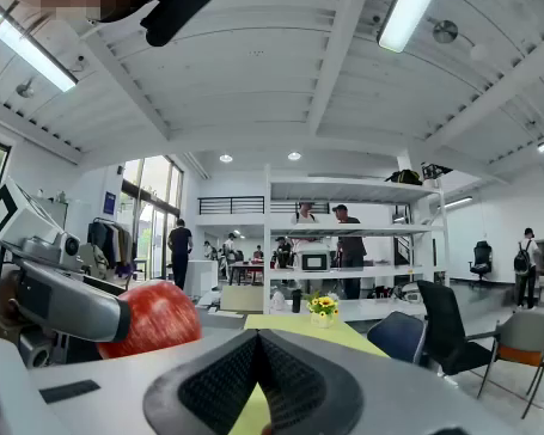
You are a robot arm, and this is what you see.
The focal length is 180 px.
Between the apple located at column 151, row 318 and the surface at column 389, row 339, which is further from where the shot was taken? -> Looks like the surface at column 389, row 339.
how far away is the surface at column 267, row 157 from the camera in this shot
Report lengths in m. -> 6.228 metres.
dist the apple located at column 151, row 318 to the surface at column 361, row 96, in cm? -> About 251.0 centimetres apart.
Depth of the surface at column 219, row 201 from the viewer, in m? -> 6.721 metres or so.
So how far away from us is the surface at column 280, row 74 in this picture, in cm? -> 163.5 centimetres, roughly.
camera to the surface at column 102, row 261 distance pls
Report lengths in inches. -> That's 92.1 inches.
